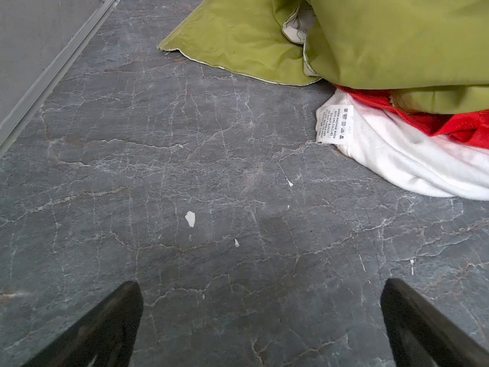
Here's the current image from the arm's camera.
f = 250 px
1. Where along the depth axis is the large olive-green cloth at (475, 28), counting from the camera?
0.130 metres.
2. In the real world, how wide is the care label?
0.026 metres.
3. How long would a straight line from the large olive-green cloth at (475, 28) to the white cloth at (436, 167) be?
0.078 metres.
